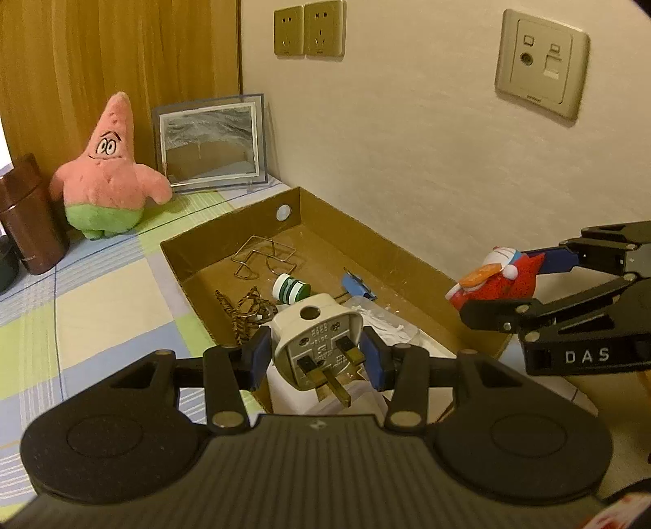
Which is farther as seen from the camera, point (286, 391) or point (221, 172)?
point (221, 172)

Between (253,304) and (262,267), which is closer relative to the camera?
(253,304)

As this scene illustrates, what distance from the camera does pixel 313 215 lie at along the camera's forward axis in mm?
428

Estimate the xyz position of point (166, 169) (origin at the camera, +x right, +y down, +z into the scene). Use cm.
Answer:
(-28.8, -17.0, 51.4)

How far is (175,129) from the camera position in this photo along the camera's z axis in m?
0.489

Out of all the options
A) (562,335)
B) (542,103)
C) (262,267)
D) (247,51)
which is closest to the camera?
(562,335)

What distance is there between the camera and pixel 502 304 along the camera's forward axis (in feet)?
0.460

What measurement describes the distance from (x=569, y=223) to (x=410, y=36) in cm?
25.3

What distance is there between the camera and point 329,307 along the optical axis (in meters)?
0.140

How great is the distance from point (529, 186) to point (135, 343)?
0.446 metres

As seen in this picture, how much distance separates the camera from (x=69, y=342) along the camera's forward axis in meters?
0.280

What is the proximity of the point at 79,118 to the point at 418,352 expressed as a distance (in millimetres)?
612

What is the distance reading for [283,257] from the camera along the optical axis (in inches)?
15.96

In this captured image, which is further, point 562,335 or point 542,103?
point 542,103

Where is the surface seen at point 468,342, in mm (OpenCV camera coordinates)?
(162, 89, 288)

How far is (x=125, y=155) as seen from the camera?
41.8 cm

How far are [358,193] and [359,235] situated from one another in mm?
96

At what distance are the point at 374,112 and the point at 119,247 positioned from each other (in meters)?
0.436

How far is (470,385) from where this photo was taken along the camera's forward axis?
0.229ft

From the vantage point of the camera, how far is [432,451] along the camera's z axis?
49mm

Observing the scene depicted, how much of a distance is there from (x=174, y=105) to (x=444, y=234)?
0.512 metres

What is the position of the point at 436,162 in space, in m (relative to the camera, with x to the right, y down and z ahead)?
(0.134, -0.108, 0.311)

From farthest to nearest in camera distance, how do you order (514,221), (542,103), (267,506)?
(514,221) → (542,103) → (267,506)
